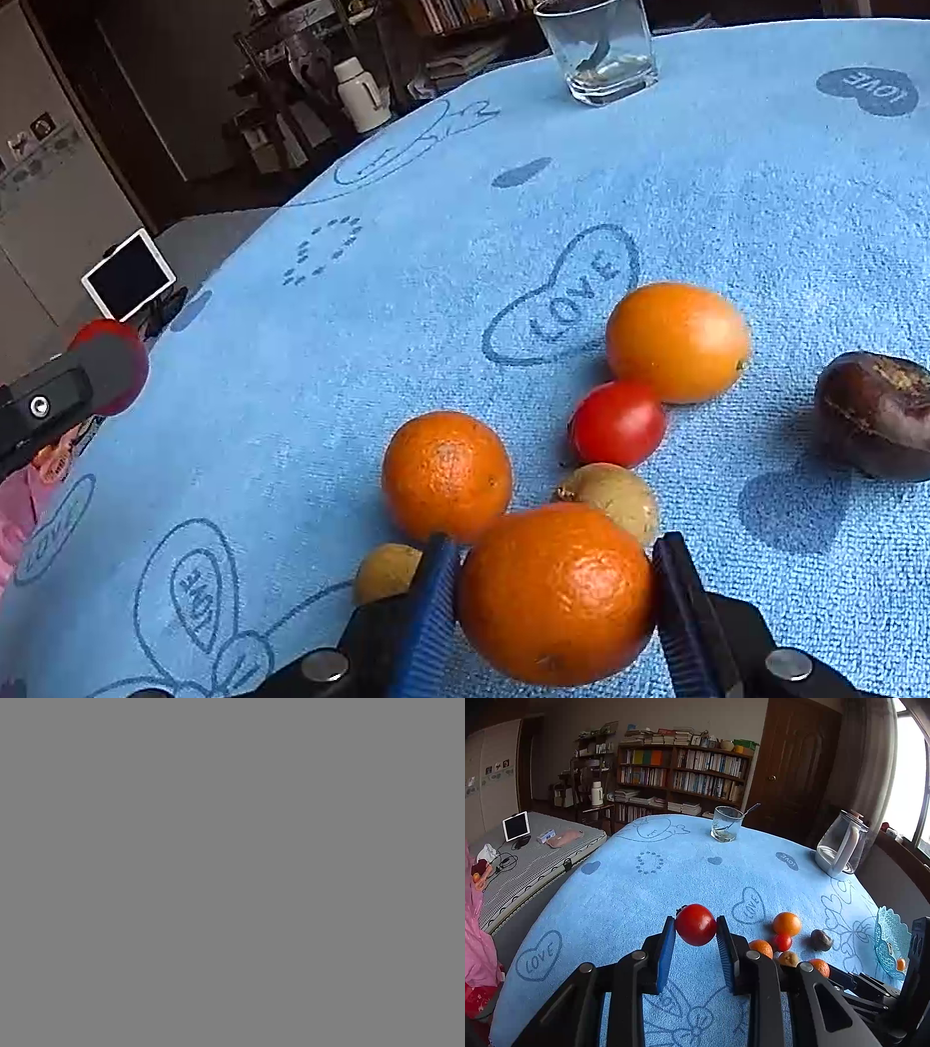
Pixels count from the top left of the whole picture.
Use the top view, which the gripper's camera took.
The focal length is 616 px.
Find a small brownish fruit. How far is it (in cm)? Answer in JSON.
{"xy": [386, 571], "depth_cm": 15.9}
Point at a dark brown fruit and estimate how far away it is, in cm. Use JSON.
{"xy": [887, 416], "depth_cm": 13.3}
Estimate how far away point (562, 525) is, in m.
0.110
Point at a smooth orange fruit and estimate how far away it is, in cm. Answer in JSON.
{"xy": [678, 340], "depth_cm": 17.3}
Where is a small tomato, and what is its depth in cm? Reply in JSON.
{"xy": [616, 424], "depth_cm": 17.2}
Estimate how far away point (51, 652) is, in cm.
19.8
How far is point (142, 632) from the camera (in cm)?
19.4
